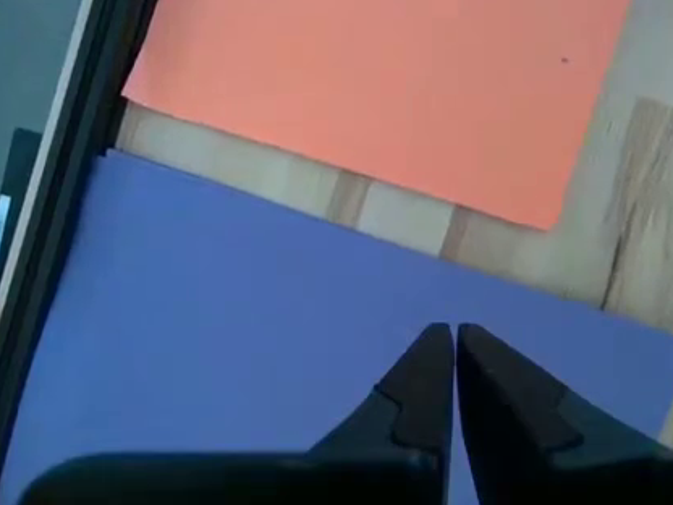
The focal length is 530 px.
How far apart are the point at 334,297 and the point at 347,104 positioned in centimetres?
9.7

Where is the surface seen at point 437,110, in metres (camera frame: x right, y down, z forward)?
(0.050, -0.069, 0.253)

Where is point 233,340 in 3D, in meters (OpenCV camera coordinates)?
(-0.052, 0.045, 0.279)

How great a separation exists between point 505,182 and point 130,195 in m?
0.195

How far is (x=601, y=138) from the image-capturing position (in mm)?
232

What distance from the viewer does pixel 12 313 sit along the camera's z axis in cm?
29.8

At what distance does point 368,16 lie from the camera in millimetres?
264

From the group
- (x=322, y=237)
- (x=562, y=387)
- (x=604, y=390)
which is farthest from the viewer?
(x=322, y=237)

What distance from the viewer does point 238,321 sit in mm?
278

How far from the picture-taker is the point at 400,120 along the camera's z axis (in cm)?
25.9

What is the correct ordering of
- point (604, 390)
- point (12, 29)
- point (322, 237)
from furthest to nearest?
point (12, 29) → point (322, 237) → point (604, 390)

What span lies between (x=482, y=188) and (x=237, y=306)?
138 millimetres

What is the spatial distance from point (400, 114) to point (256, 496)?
0.793ft

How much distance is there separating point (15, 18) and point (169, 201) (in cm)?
110.8

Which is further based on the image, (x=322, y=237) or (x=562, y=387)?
(x=322, y=237)

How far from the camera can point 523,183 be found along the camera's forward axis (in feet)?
0.792

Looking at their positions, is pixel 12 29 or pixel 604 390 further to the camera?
pixel 12 29

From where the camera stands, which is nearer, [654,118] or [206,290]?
[654,118]

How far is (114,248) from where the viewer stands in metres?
0.295

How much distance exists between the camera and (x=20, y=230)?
1.005 feet

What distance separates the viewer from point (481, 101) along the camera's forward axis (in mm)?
248

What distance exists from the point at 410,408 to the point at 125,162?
0.266 m

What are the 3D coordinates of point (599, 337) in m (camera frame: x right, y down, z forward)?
(0.120, 0.039, 0.226)
